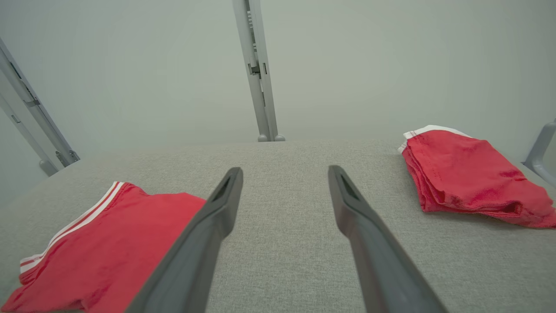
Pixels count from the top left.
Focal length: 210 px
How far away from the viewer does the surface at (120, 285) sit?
It's about 22.4 centimeters away.

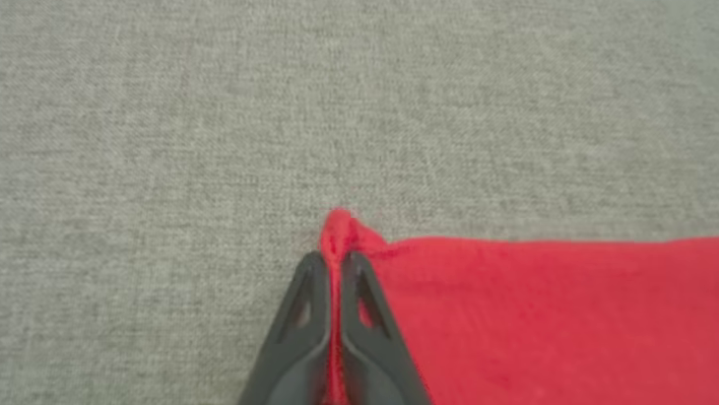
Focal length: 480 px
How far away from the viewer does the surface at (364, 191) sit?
It's about 11.5 centimeters away.

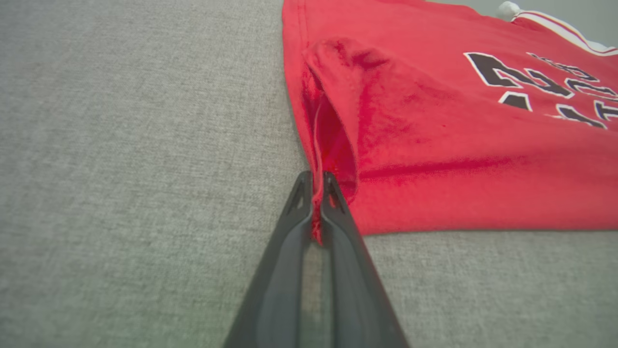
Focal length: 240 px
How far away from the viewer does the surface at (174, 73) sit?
It's about 12.5 centimeters away.

